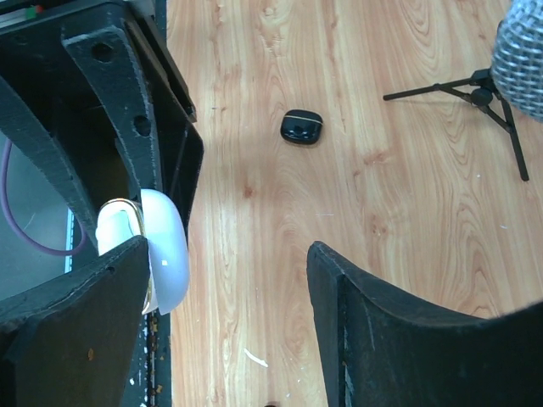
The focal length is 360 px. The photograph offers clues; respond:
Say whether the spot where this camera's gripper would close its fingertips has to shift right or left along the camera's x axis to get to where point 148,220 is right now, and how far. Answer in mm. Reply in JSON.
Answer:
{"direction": "left", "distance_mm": 31}

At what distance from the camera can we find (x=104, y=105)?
139 mm

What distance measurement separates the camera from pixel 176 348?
0.459 m

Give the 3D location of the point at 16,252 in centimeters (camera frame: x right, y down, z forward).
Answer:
(-39.0, 7.5, 52.4)

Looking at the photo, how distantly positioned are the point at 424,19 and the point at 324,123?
0.198 m

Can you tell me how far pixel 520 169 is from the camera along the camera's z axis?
0.441 meters

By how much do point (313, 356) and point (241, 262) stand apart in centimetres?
14.2

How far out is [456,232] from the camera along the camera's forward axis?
0.442 m

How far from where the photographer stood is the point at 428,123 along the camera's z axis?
1.560 ft

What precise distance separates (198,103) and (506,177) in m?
0.411

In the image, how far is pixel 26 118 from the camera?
0.138 metres

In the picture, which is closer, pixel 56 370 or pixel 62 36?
pixel 56 370

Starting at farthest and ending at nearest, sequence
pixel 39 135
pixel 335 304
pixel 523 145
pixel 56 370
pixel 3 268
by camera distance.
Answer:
pixel 3 268 → pixel 523 145 → pixel 39 135 → pixel 335 304 → pixel 56 370

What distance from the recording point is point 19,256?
0.522m

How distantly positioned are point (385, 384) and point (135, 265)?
89 millimetres

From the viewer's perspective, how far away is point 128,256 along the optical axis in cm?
11.8

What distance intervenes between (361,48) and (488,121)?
0.187 metres

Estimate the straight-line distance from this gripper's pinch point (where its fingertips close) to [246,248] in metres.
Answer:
0.330

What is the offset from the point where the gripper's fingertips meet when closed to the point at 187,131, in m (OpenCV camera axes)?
(-0.026, -0.055, 0.042)

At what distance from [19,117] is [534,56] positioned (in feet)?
0.554

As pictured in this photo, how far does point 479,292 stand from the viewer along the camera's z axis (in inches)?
16.70

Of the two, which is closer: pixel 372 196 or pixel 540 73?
pixel 540 73

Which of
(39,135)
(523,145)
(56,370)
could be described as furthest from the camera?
(523,145)

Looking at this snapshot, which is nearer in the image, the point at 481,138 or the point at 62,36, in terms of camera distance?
the point at 62,36

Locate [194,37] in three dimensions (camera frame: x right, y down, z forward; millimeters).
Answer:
(-122, -261, 562)

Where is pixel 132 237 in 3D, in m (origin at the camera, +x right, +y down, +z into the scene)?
(-0.055, 0.014, 0.141)

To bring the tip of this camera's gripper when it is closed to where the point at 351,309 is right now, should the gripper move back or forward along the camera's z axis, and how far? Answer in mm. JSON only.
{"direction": "back", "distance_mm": 59}
